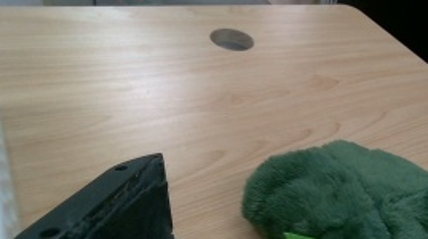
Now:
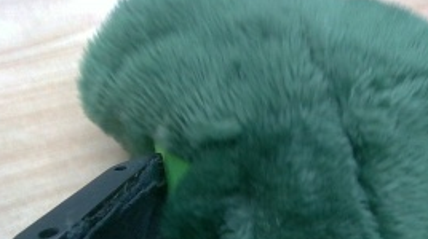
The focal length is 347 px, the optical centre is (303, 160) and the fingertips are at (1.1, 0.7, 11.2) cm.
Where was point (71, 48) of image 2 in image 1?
[208, 176]
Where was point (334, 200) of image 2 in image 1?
out of view
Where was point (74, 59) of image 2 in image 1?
[211, 182]
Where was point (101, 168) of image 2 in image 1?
out of view
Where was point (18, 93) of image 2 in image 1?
[188, 203]
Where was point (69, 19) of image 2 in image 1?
[204, 157]
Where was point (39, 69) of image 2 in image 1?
[194, 189]
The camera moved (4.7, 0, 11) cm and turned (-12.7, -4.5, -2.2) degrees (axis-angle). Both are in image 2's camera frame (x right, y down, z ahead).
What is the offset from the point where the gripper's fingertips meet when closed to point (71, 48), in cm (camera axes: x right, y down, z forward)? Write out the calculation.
Same point in image 1: (208, 176)
Lens distortion: small
With the camera's turn undone = (208, 176) rotated by (12.7, 4.5, 2.2) degrees = (237, 96)
Shift in x = 237 - 71 = 166 px
Pixels from centre = 237 - 303 = -66 px
Depth = (focal length * move right - pixels from centre * move ahead) / shift = (347 * 4.7 - (-66) * 11) / 166 = (1630.9 - (-726)) / 166 = 2356.9 / 166 = 14.2 cm
Right of the camera = (x - centre x) * depth / focal length = (71 - 303) * 14.2 / 347 = -9.5 cm
Down from the camera = (y - centre y) * depth / focal length = (48 - 160) * 14.2 / 347 = -4.6 cm
From the fingertips = (right, down, depth) - fingertips = (-9.5, -4.6, 14.2) - (1.1, 0.7, 11.2) = (-10.6, -5.3, 3.0) cm
Between the fingers? no
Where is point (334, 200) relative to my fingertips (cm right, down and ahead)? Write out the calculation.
Same point in image 1: out of view, so can't triangulate
Depth: about 7.0 cm
Right of the camera = (x - centre x) * depth / focal length = (334 - 303) * 7.0 / 347 = 0.6 cm
Down from the camera = (y - centre y) * depth / focal length = (200 - 160) * 7.0 / 347 = 0.8 cm
From the fingertips = (right, down, depth) - fingertips = (0.6, 0.8, 7.0) - (1.1, 0.7, 11.2) = (-0.5, 0.1, -4.2) cm
Between the fingers? maybe
